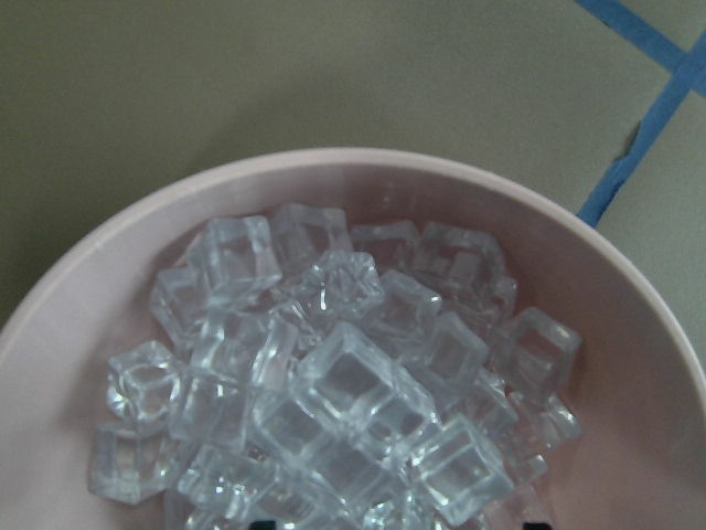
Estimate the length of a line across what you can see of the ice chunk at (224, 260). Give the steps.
Real size ~ 2.5 cm
Edge pixels: (193, 269), (271, 248)
Size in the image = sqrt((271 - 193)**2 + (269 - 248)**2) = 81 px
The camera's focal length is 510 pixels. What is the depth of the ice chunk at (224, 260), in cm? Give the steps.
Depth = focal length * real size / size in the image = 510 * 2.5 / 81 = 15.7 cm
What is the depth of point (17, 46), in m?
0.20
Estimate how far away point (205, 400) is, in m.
0.16
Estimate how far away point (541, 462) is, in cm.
19.0
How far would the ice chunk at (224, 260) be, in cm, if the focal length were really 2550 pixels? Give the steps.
Depth = focal length * real size / size in the image = 2550 * 2.5 / 81 = 78.7 cm
